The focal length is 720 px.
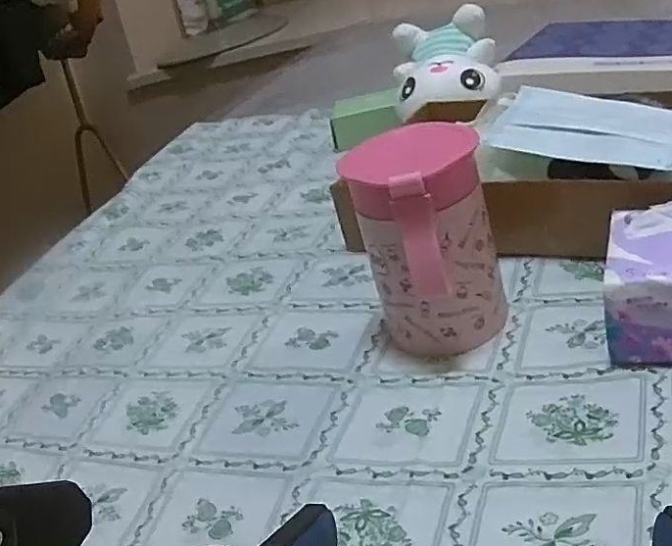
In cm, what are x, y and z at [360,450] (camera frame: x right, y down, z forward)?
(1.3, 10.6, 43.2)

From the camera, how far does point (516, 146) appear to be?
1.931ft

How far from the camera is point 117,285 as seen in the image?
29.09 inches

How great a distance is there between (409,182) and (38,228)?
1.609m

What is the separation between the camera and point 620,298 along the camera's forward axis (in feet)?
1.305

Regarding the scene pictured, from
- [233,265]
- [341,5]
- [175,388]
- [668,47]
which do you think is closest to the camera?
[175,388]

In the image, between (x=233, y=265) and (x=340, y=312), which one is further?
(x=233, y=265)

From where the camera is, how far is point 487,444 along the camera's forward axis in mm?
401

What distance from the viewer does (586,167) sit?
22.30 inches

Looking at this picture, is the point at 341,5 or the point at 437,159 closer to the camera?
the point at 437,159

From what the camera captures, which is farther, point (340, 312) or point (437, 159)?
point (340, 312)

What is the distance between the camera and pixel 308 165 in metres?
0.880

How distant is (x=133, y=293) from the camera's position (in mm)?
710

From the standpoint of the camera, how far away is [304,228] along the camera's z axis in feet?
2.381

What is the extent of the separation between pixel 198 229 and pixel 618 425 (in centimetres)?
53.5

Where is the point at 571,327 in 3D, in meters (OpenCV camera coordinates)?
(0.158, 0.036, 0.477)

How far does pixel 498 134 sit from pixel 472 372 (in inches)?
9.39

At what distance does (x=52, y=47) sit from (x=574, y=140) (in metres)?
1.184

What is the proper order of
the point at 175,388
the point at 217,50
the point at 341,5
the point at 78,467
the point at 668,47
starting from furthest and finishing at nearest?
the point at 341,5 > the point at 217,50 > the point at 668,47 > the point at 175,388 > the point at 78,467

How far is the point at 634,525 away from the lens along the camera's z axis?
32.0 cm

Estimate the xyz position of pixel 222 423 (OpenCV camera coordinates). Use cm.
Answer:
(-7.9, 10.0, 49.1)

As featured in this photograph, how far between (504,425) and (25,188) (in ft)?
5.370

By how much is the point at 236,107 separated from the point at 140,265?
0.539 metres
